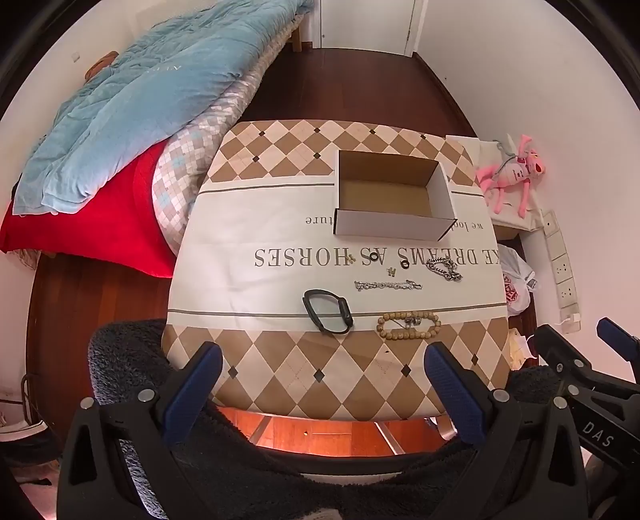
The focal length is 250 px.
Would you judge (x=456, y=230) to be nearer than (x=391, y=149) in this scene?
Yes

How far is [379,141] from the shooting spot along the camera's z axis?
0.460 metres

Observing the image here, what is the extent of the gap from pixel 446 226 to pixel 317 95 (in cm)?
137.7

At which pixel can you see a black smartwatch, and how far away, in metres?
[330, 310], 0.342 metres

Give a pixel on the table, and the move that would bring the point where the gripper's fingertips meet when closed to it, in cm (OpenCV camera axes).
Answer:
(280, 360), offset (-5.6, 8.7, 18.7)

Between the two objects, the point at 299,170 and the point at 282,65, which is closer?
the point at 299,170

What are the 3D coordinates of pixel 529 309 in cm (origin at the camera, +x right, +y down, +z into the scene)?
(83.5, 15.3, 71.5)

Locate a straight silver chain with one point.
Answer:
[388, 285]

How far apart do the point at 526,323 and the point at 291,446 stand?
0.995 metres

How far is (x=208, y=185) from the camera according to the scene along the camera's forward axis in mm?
420

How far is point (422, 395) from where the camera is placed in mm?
298

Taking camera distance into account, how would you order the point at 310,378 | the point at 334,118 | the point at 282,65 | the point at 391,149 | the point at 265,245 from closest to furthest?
the point at 310,378, the point at 265,245, the point at 391,149, the point at 334,118, the point at 282,65

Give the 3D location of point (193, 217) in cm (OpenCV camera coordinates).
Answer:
(-23.4, -10.0, 39.6)

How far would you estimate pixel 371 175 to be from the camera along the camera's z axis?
406 mm

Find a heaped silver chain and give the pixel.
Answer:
(444, 268)

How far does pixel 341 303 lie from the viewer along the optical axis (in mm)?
323

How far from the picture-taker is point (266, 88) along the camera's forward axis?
1.273m

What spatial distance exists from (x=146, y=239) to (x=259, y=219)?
0.324m

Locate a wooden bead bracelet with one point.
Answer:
(408, 326)

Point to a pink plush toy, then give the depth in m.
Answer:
(516, 172), 0.656 m

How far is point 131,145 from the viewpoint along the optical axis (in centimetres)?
34.0

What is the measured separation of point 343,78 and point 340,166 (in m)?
1.501

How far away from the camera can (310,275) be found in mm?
360
